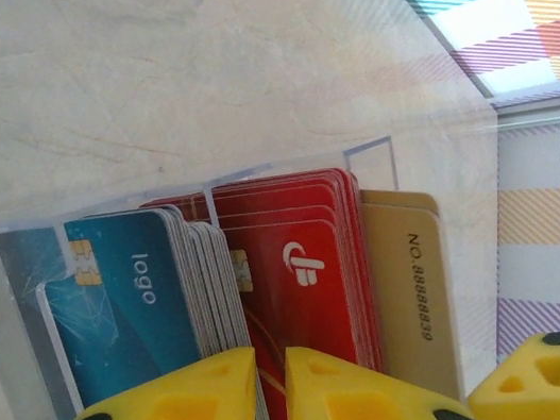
Of the surface at column 81, row 6 and the teal-blue card near column 124, row 305, the one sitting further away is the surface at column 81, row 6.
Seen from the camera, the gold card near column 411, row 273 lies at a depth of 9.0 cm.
Along the camera's viewing axis, the red card near column 305, row 241 is 9.3 cm out.
The surface at column 37, row 195 has a depth from the camera of 13.5 cm.
The nearer to the camera, of the surface at column 136, row 261 and the surface at column 109, row 9, is the surface at column 136, row 261.
The real-world distance between the teal-blue card near column 124, row 305 and the surface at column 50, row 154 is approximately 7.3 cm.
The camera is separated from the surface at column 50, row 154 by 13.8 cm.
